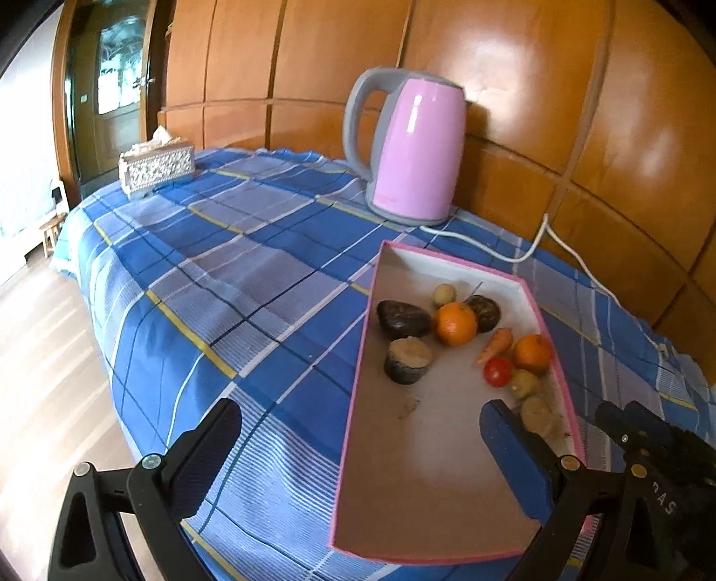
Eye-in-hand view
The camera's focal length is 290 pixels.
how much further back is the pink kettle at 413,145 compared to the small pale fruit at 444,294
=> 9.0 centimeters.
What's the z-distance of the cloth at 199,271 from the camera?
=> 29.2 centimeters.
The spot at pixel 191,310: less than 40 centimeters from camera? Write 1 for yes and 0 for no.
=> 1
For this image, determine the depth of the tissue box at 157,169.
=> 45.7 centimeters.
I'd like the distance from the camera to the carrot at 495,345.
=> 24.6 centimeters.
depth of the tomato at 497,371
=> 21.6 centimeters.
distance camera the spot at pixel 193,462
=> 6.2 centimeters.
